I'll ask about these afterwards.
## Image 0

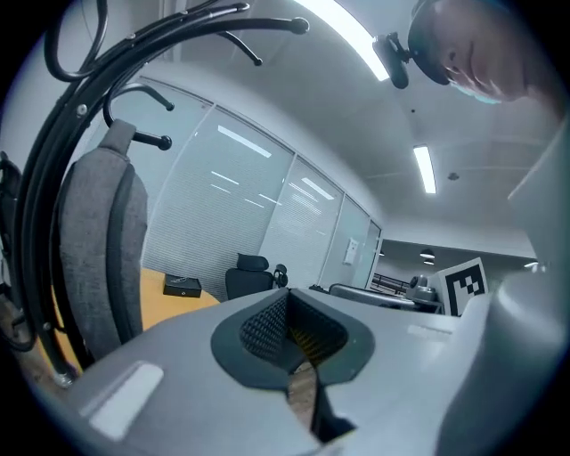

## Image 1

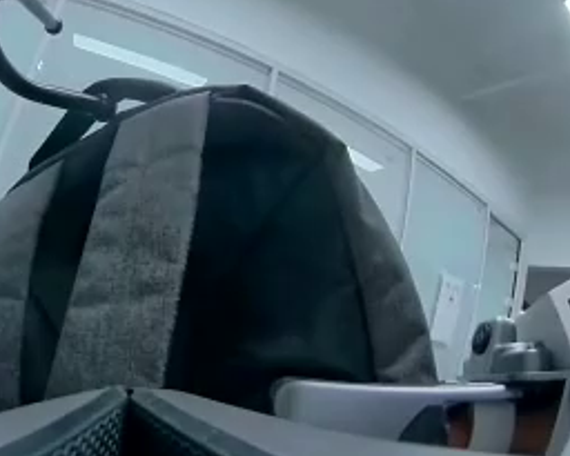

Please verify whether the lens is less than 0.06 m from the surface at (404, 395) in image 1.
No
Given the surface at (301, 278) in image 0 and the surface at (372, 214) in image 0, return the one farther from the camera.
The surface at (372, 214) in image 0
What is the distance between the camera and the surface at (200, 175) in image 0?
1.01 m
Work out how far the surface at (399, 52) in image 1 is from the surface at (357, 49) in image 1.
0.38 m
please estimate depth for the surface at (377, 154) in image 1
1.99 m
